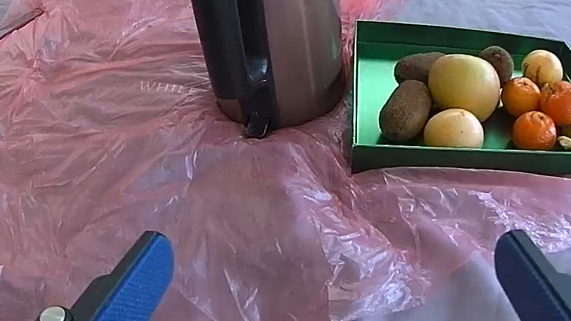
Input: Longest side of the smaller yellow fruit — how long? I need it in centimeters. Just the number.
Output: 5.2
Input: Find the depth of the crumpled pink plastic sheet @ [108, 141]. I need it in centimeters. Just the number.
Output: 33.6
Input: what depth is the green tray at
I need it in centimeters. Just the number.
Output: 30.4
